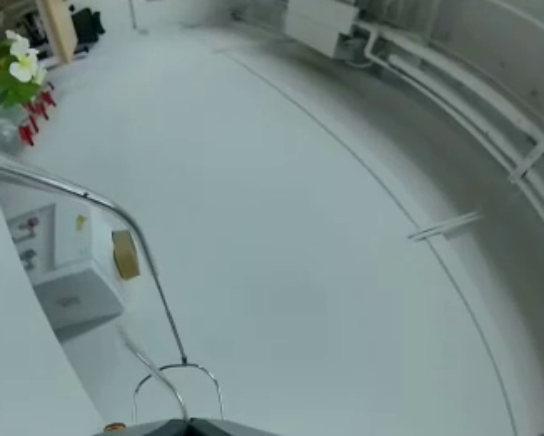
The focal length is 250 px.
- viewer distance to the spot at x=413, y=324 (feet): 3.0
- range to the spot at x=69, y=344 (feet): 1.8
- far object the spot at x=381, y=89 vs the spot at x=179, y=371: spot at x=381, y=89
- point-to-point distance the spot at x=179, y=371–the spot at x=413, y=324 (feet): 2.9
- point-to-point distance the spot at x=231, y=101–the spot at x=297, y=69 (feet): 4.0
- the spot at x=297, y=69 distance to camera (feet): 8.8
